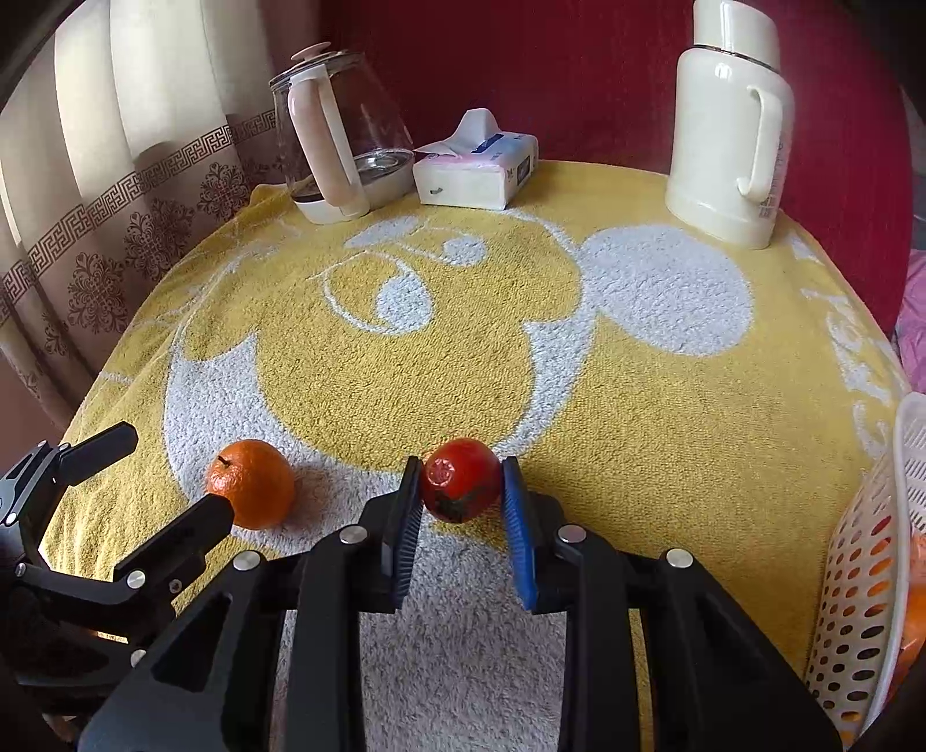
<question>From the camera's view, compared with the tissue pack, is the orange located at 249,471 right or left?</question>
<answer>left</answer>
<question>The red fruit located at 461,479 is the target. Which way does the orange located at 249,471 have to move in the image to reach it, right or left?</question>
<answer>right</answer>
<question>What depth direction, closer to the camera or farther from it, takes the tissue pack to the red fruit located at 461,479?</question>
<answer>closer</answer>
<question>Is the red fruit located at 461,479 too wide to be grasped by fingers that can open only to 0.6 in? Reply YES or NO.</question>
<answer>YES</answer>
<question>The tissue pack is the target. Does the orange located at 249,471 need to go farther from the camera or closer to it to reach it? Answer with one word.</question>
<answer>farther</answer>
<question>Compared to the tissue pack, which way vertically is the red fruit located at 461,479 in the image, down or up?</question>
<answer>down</answer>
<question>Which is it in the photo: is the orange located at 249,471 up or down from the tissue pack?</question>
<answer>down</answer>
